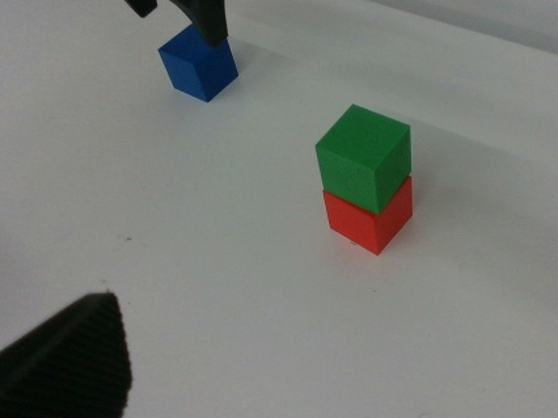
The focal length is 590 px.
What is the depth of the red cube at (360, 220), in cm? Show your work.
Actual span ≈ 6.7 cm
Edge pixels: (330, 226), (411, 212)
Span in pixels = √((411 - 330)² + (226 - 212)²) = 82 px
Depth = focal length · actual span / span in pixels = 590 · 6.7 / 82 = 48.2 cm
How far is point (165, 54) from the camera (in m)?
0.60
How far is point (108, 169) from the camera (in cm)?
56.6
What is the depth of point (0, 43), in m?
0.72
